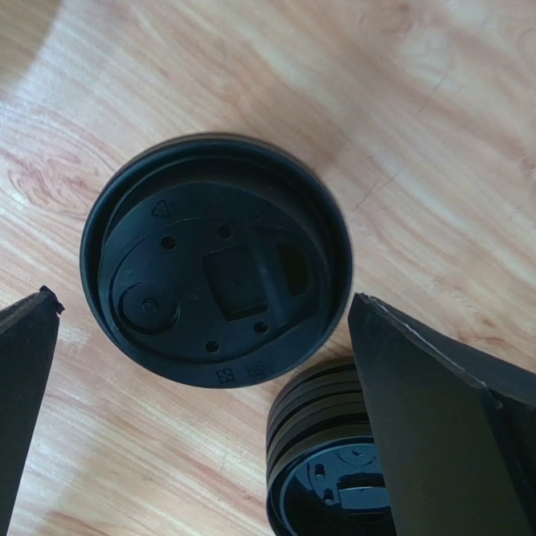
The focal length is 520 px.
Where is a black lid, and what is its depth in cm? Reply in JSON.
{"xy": [217, 259], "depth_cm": 15.5}
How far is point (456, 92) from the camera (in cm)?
22.9
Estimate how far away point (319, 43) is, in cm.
22.6
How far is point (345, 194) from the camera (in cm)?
25.0
